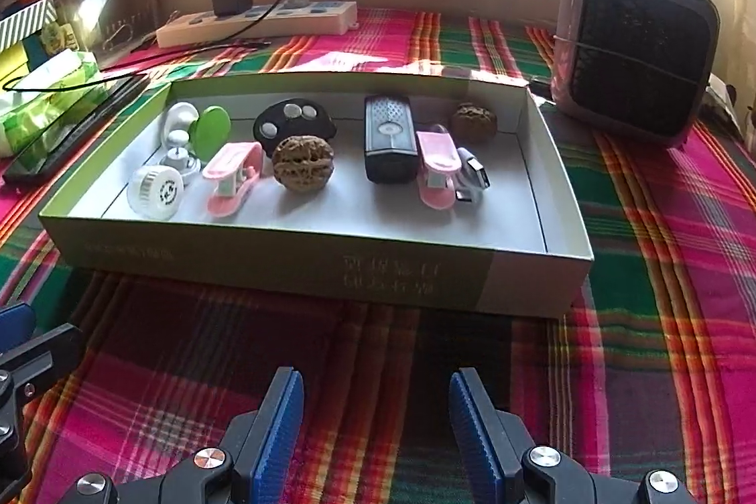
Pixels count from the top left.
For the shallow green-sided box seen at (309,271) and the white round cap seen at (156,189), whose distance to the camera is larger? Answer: The white round cap
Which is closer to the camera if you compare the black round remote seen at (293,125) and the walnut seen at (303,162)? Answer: The walnut
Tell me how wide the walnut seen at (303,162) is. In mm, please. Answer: Around 30 millimetres
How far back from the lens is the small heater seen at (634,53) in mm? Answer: Around 204 millimetres
